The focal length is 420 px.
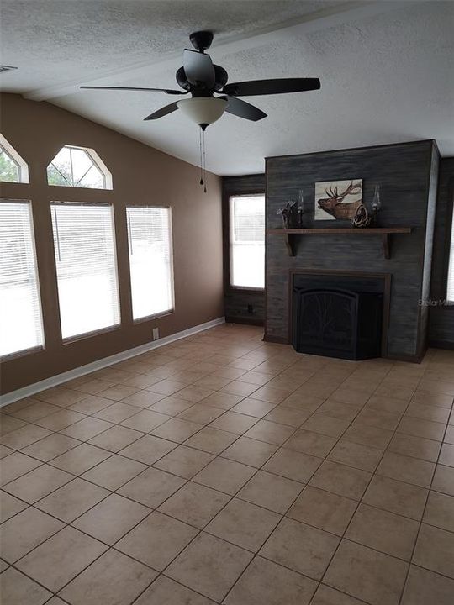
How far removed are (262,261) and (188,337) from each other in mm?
1599

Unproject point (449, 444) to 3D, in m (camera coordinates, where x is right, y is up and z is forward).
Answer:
(1.62, -1.03, 3.08)

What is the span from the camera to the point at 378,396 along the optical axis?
3.92m

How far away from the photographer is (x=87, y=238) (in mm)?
4480

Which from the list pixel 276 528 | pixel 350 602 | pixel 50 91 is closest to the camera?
pixel 350 602

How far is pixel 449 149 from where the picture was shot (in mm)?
4617

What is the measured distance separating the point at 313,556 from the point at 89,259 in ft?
11.6

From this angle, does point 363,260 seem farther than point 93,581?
Yes

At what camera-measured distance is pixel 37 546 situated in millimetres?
2154

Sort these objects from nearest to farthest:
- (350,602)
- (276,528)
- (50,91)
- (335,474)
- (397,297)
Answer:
(350,602)
(276,528)
(335,474)
(50,91)
(397,297)

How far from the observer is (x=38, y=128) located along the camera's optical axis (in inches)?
153

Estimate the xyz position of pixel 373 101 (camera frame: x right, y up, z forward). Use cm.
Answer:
(122, 167, 352)

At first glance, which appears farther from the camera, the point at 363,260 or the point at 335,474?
the point at 363,260

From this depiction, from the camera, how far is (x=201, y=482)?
265 cm

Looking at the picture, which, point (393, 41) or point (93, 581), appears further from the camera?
point (393, 41)

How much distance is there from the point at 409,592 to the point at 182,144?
4634 mm

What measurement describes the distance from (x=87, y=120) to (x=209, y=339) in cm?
309

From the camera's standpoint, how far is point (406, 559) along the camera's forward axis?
2.03 metres

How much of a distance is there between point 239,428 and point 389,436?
3.73 feet

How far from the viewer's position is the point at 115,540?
218cm

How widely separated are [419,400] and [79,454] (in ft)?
9.52

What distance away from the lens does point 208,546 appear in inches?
83.9

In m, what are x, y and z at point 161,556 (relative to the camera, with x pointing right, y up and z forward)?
(-0.32, -1.24, 2.07)
